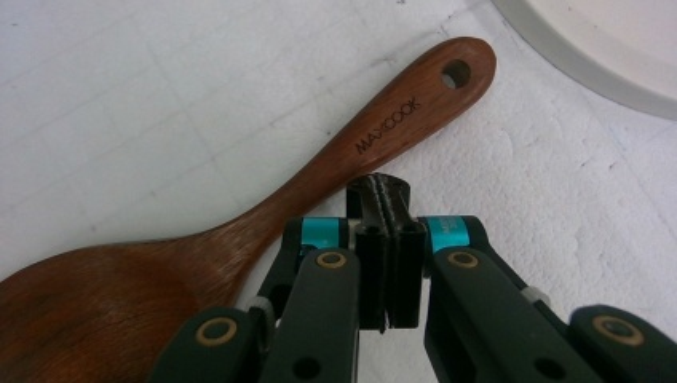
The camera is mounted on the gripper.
estimated depth of the spot at (556, 71) - 125 mm
3D distance between the spot at (122, 34) and the spot at (645, 152) - 190 mm
the spot at (374, 283) compared to the spot at (645, 152), nearer - the spot at (374, 283)
3D dist the spot at (323, 260) to the spot at (374, 283) - 13 mm
depth of the spot at (122, 34) - 121 mm
estimated depth of the spot at (155, 80) - 121 mm
